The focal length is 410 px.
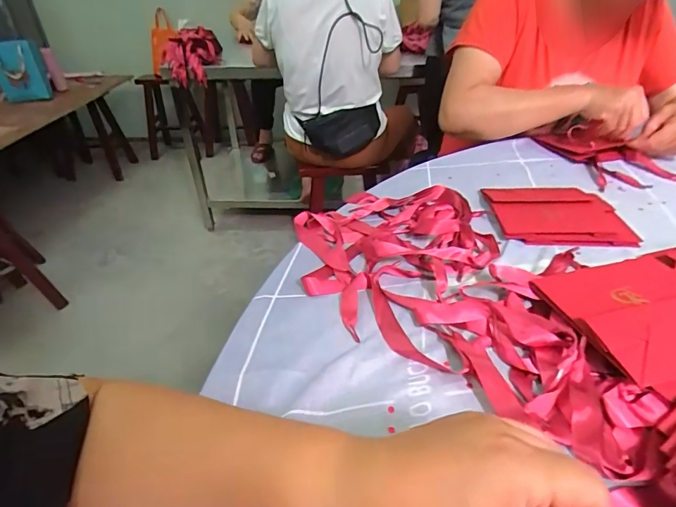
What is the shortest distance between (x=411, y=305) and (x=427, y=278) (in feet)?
0.19

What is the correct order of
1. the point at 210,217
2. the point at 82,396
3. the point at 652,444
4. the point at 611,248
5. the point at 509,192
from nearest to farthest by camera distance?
the point at 82,396, the point at 652,444, the point at 611,248, the point at 509,192, the point at 210,217

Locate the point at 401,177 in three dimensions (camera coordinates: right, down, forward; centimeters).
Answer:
(10.7, -12.7, 68.7)

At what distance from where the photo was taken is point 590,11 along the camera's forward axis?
0.73 meters

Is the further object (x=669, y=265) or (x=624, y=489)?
(x=669, y=265)

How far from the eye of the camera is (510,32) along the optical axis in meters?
0.77

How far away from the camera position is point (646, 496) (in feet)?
0.90

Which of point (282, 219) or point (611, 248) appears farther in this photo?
point (282, 219)

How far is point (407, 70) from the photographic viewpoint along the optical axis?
5.477 ft

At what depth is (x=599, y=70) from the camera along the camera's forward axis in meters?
0.77

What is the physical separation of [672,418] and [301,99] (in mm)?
1316

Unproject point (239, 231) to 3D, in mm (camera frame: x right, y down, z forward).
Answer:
(-515, -116, 2140)

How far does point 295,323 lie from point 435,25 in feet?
4.42

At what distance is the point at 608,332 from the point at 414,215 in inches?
11.08

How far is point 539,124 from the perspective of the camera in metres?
0.77

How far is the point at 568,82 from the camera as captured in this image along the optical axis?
76.8 cm

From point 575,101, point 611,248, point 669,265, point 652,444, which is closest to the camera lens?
point 652,444

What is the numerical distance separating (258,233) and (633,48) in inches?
68.37

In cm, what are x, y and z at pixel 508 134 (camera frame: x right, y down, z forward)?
(32.9, -22.9, 79.2)

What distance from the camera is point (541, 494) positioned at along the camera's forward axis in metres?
0.17

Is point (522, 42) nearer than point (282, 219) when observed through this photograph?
Yes

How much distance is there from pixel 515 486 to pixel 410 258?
0.33m

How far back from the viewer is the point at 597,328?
0.36 metres
